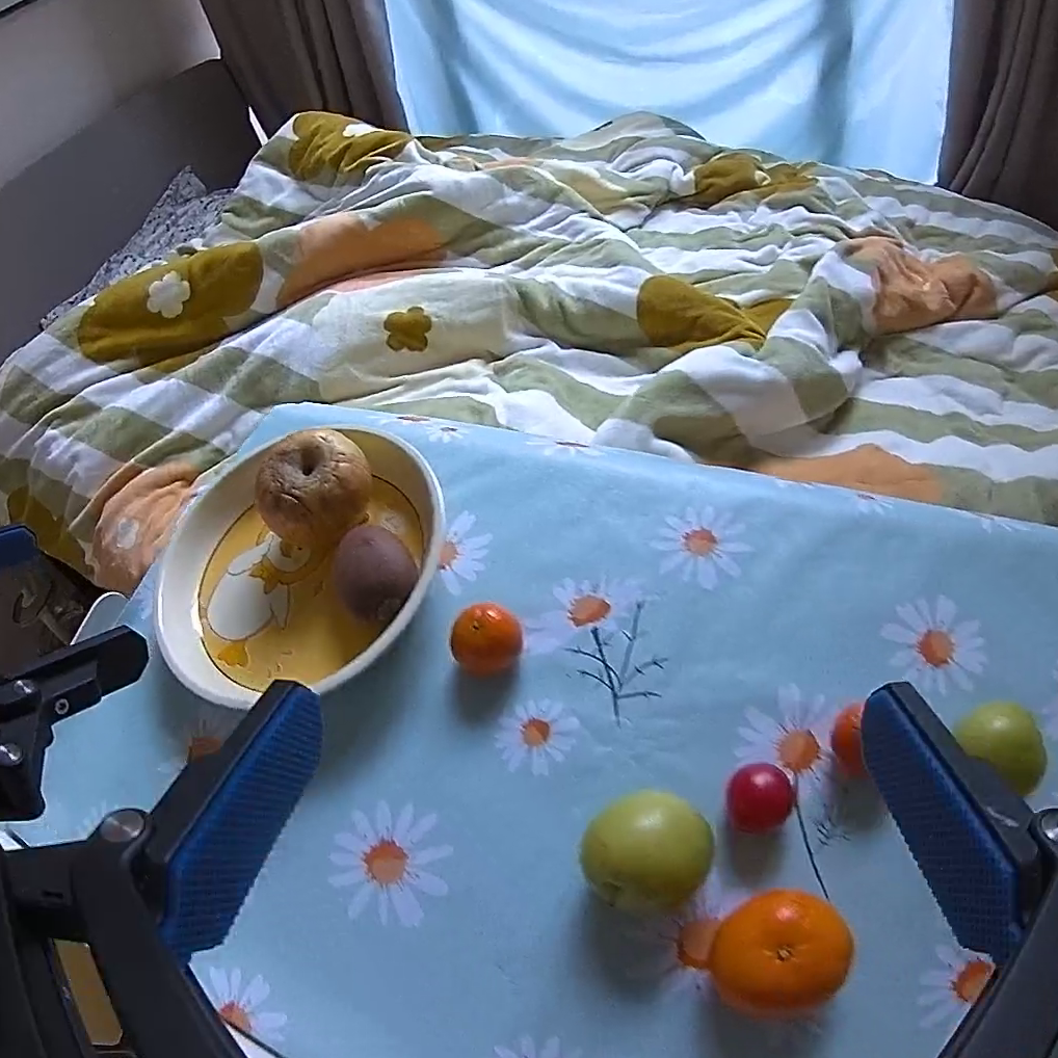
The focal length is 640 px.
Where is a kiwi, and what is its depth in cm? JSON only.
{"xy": [375, 575], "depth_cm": 32.0}
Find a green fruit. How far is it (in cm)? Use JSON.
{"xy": [646, 851], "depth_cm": 21.9}
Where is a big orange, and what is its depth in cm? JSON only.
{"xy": [779, 959], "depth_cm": 18.9}
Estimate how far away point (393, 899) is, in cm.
25.3
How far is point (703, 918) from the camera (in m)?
0.24
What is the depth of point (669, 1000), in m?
0.22
